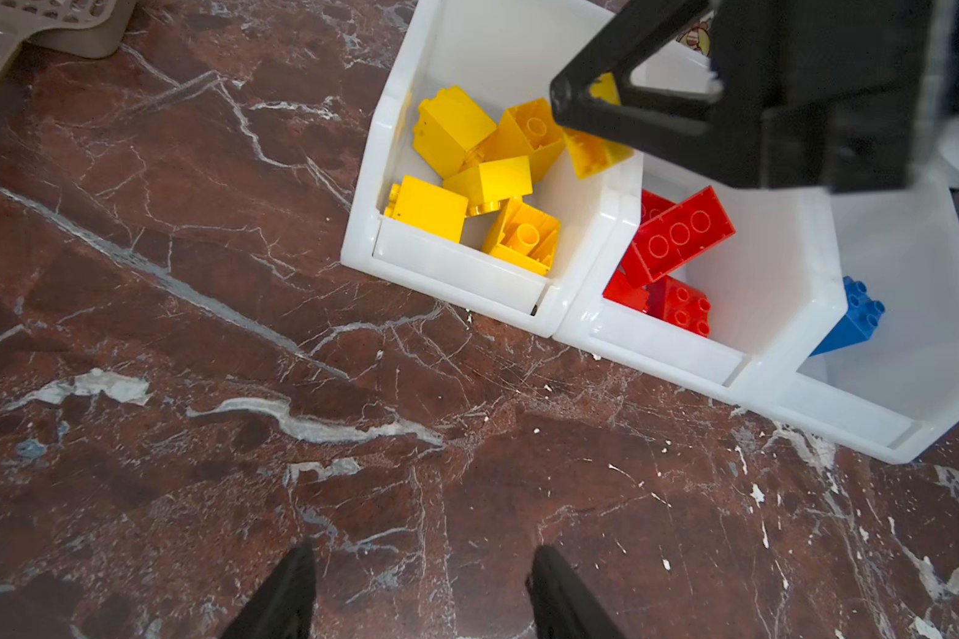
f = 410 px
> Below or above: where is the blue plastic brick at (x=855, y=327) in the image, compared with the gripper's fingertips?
Above.
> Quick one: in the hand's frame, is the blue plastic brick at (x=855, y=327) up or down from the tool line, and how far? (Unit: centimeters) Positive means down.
2.9
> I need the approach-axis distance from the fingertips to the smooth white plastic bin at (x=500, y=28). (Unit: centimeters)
25.0
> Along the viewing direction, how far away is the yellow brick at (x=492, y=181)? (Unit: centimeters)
22.3
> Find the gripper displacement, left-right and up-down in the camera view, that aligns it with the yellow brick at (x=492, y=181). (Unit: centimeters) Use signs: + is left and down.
-3.8, -5.6
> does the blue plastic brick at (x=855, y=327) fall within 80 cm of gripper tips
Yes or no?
Yes.
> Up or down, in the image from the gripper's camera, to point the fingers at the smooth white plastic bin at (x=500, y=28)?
up
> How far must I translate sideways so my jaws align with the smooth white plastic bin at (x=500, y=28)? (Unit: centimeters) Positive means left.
-5.0
